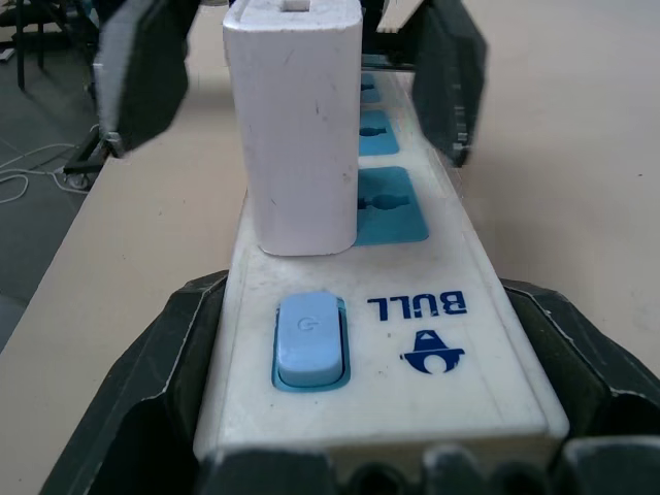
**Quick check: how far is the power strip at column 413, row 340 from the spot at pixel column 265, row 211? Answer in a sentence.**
The distance from the power strip at column 413, row 340 to the spot at pixel column 265, row 211 is 0.038 meters.

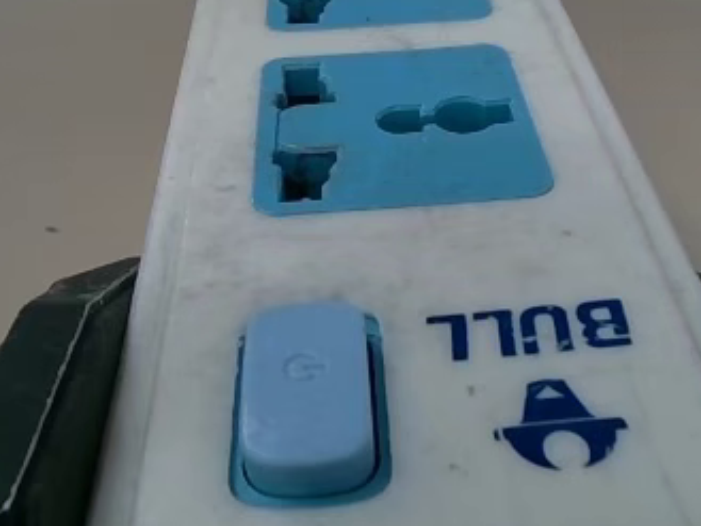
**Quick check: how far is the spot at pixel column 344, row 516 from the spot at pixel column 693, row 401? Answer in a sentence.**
The distance from the spot at pixel column 344, row 516 to the spot at pixel column 693, row 401 is 0.030 meters.

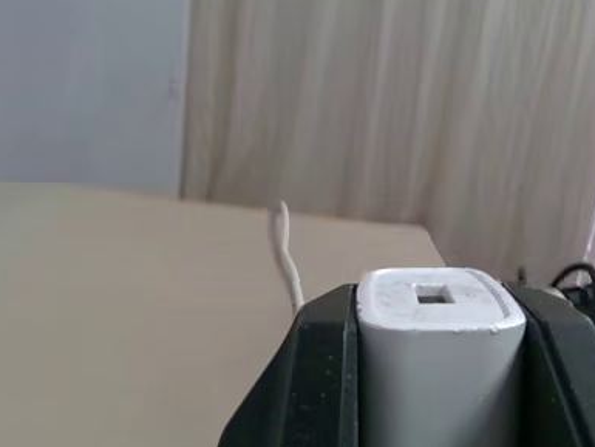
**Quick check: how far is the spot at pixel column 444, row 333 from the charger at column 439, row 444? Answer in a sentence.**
The distance from the spot at pixel column 444, row 333 to the charger at column 439, row 444 is 0.015 meters.

